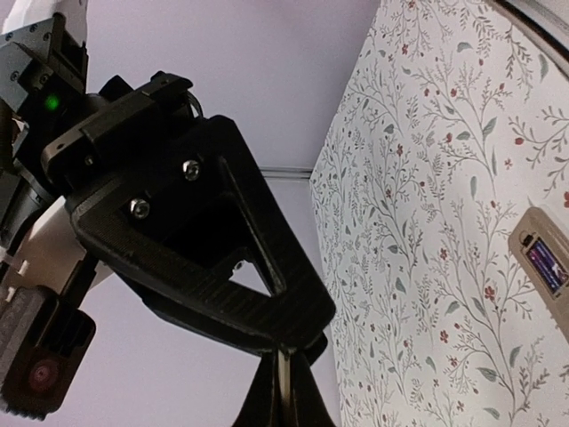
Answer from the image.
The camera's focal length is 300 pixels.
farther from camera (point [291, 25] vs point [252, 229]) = Point [291, 25]
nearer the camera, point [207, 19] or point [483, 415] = Point [483, 415]
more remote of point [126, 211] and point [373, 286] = Point [373, 286]
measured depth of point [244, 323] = 7.4 cm
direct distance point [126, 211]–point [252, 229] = 4.0 cm
